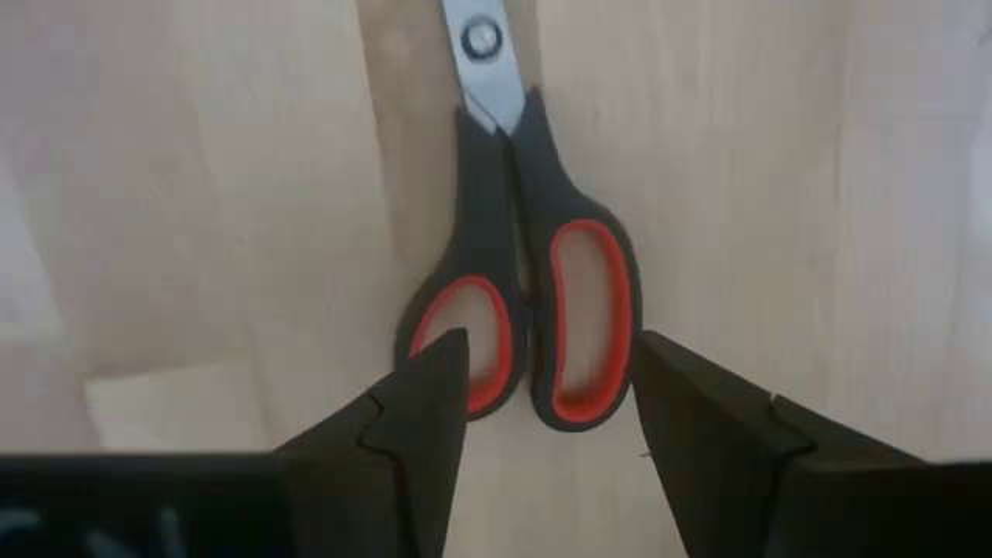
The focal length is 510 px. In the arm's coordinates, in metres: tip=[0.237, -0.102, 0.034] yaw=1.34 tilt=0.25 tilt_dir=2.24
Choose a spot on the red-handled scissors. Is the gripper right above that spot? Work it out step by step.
Red-handled scissors: pixel (527, 295)
Where the gripper would land: (510, 320)
Offset right in the image ≈ 0.006 m
Offset up in the image ≈ 0.006 m
Image right, in the arm's axes = (cos(yaw), sin(yaw)) = (cos(1.34), sin(1.34)) = (0.229, 0.973)
Image up, in the arm's axes = (-sin(yaw), cos(yaw)) = (-0.973, 0.229)
Move = offset right * image right + offset up * image up = 0.006 * (0.229, 0.973) + 0.006 * (-0.973, 0.229) = (-0.004, 0.007) m
Goal = tip + move = (0.237, -0.102) + (-0.004, 0.007) = (0.233, -0.095) m
Length of the move = sqrt((-0.004)^2 + 0.007^2) = 0.008 m
Lined up (within 0.02 m)? 0.008 < 0.02, so yes
